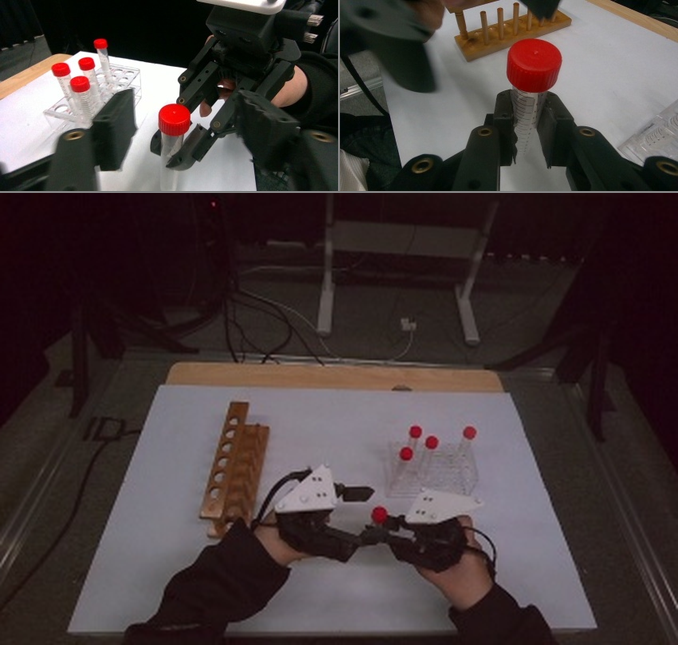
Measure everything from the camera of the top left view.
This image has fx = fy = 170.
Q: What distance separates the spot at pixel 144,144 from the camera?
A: 289 mm
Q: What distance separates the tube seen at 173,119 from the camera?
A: 111 mm
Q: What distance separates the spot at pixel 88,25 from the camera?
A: 1190 mm
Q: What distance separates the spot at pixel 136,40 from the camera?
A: 1077 mm
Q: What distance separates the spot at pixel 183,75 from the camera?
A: 166 mm
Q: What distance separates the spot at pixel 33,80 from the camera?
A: 416 mm
